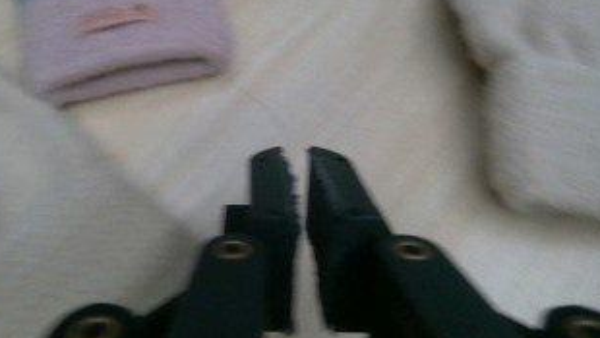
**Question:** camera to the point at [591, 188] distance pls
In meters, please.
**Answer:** The camera is 0.143 m from the point at [591, 188].

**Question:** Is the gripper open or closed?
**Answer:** The gripper is closed or very nearly closed.

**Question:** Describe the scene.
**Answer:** A black two-fingered gripper points at a pale, wood-like surface. A folded purple knit-looking item with a small pinkish patch lies at the upper left, and a light grey or beige fabric item is at the right. Another greyish surface or cloth fills the lower left, and the image is blurry.

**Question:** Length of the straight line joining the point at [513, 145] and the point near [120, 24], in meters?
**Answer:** Approximately 0.147 m.

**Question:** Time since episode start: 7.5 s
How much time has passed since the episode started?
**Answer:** 7.5 s

